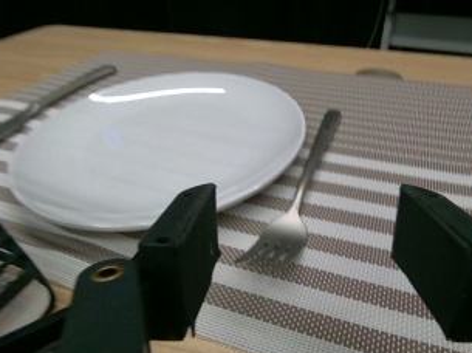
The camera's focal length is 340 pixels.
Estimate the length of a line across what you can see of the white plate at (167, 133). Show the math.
Physical span ≈ 19.0 cm
Opposite edges: (11, 186), (302, 113)
Span in the image = √((302 - 11)² + (186 - 113)²) = 300 px
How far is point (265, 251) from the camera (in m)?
0.168
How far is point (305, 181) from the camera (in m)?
0.207
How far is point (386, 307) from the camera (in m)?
0.151
